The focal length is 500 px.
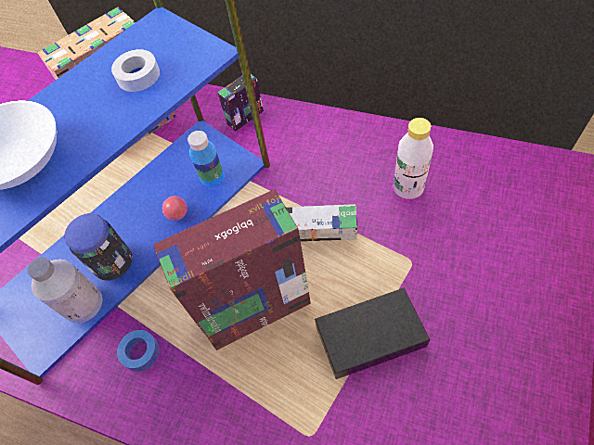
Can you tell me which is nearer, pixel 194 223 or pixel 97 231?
pixel 97 231

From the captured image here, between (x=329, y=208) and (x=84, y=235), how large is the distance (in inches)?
14.17

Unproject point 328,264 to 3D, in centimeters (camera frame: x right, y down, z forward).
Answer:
(4.7, 6.4, 75.8)

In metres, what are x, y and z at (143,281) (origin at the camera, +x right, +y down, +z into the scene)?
(-0.240, 0.092, 0.768)

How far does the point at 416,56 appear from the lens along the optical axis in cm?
104.0

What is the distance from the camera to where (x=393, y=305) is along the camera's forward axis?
68.1 cm

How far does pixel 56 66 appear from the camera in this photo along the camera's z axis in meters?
0.73

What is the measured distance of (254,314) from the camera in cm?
66.6

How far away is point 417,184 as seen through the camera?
772mm

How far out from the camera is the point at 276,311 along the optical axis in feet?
2.26

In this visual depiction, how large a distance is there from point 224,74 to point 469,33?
609 mm

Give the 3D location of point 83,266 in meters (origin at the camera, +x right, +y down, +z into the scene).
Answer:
(-0.341, 0.071, 0.784)

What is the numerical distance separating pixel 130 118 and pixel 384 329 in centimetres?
42.6

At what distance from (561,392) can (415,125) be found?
0.39 meters

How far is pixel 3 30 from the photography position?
7.116 feet

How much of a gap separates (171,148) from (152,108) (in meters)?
0.29

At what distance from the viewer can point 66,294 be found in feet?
2.18

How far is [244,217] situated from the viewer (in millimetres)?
553

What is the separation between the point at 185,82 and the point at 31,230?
0.42 m
